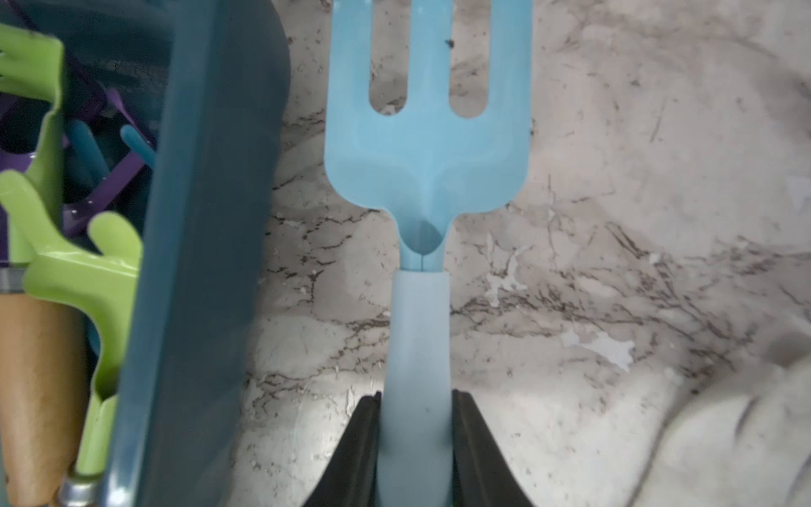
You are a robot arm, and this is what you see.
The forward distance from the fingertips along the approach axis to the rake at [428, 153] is 0.03 meters.
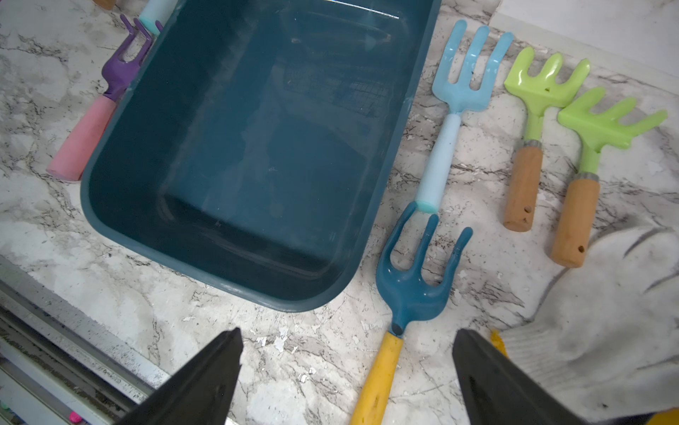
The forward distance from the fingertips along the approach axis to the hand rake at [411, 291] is 0.10 meters.
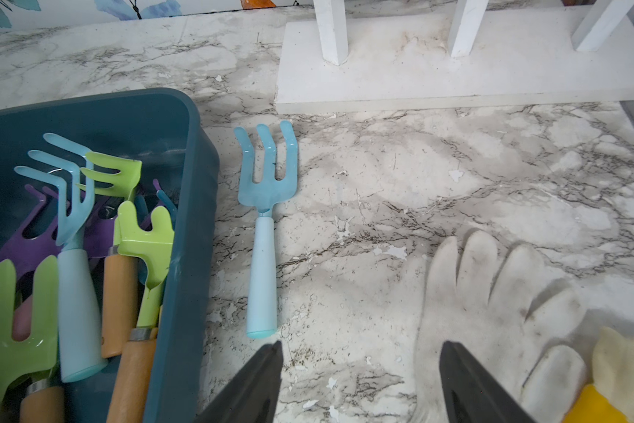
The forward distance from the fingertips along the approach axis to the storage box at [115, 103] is 0.20 meters.
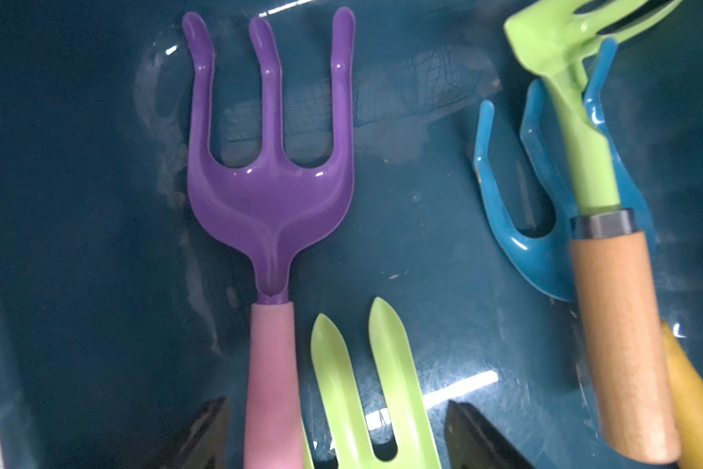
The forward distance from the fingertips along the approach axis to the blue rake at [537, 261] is 0.05 meters.
